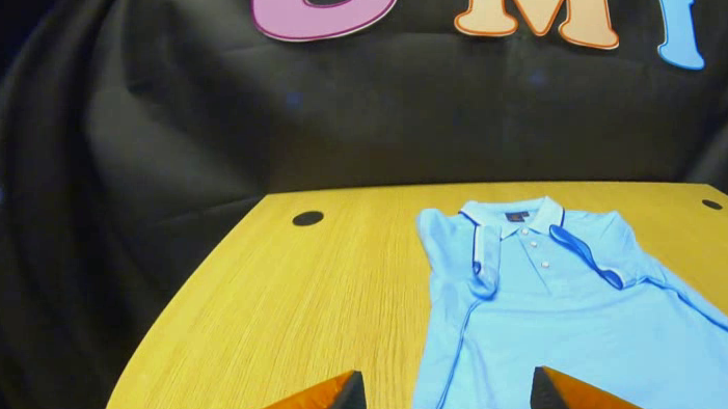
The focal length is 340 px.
### What's the depth of the light blue polo shirt located at (557,347) in this frame? I need it in inches. Answer in JSON.
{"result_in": 9}

### Let me check the distance from the wooden table located at (276,318) to the light blue polo shirt located at (557,347). I need it in inches. Answer in JSON.
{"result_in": 11}

### In the actual world, the spot at (427,331) is how far from the spot at (473,217)? I need it in inches. Answer in JSON.
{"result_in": 9}

### Check whether the spot at (349,227) lies at a greater depth than the wooden table located at (276,318). Answer in JSON.
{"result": true}

### Which one is more in the foreground, the spot at (232,326) or the spot at (473,217)? Answer in JSON.
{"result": "spot at (232,326)"}

### The spot at (427,331) is it farther from camera than the spot at (700,168)? Answer in JSON.
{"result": false}

